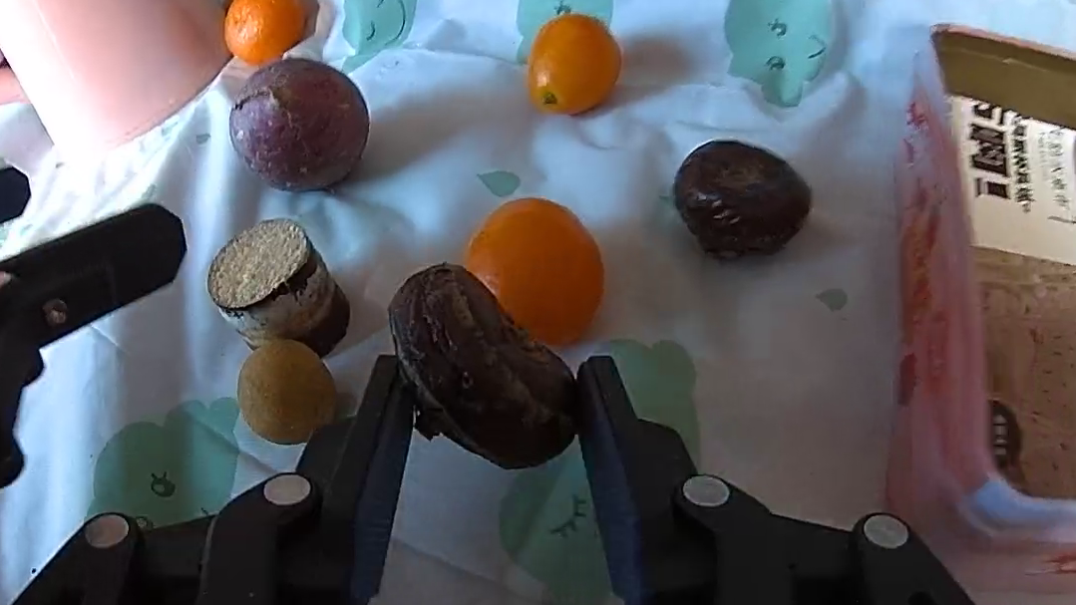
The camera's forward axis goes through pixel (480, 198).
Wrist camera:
Prompt: Give me the signed offset of the orange mandarin from the camera along each of the axes x right, y down, z forward, in meters.
Response: (0.011, 0.013, 0.147)

